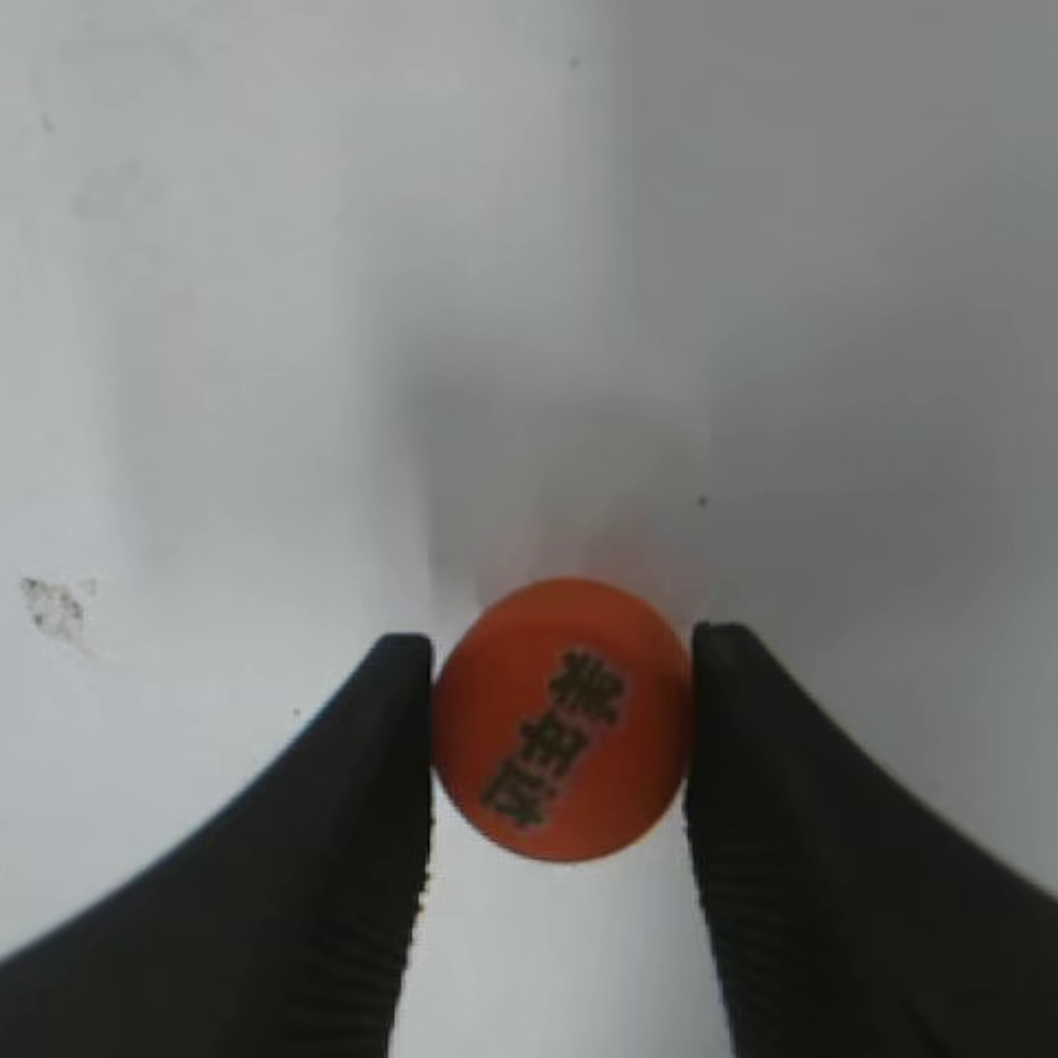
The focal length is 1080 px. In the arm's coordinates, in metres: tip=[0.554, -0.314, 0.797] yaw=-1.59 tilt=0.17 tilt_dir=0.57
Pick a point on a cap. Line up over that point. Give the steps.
Cap: pixel (565, 717)
Spot straight below the gripper: (563, 715)
Offset right in the image ≈ 0.001 m
Offset up in the image ≈ 0.004 m
Image right, in the arm's axes = (cos(yaw), sin(yaw)) = (cos(-1.59), sin(-1.59)) = (-0.019, -1.000)
Image up, in the arm's axes = (-sin(yaw), cos(yaw)) = (1.000, -0.019)
Move = offset right × image right + offset up × image up = 0.001 × (-0.019, -1.000) + 0.004 × (1.000, -0.019) = (0.004, -0.001) m
New position = tip + move = (0.554, -0.314) + (0.004, -0.001) = (0.558, -0.315) m
Length of the move = √(0.004² + (-0.001)²) = 0.004 m
Lined up already (within 0.02 m)? 0.004 < 0.02, so yes
